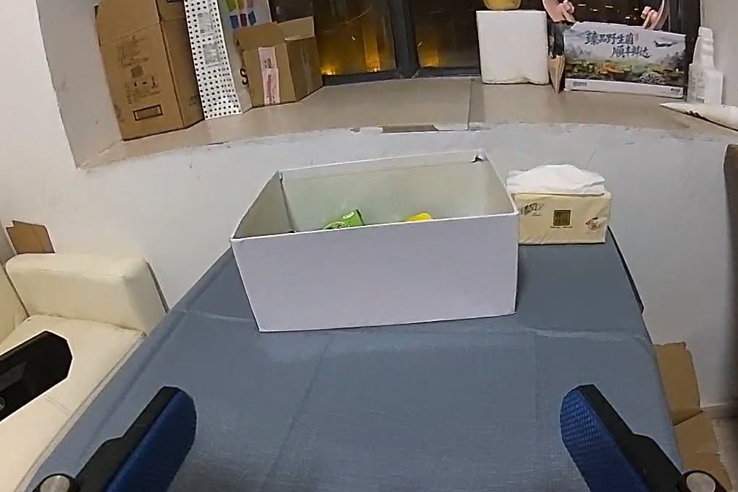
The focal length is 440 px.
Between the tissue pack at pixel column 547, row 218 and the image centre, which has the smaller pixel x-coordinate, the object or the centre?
the centre
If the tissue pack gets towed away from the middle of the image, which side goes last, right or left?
left
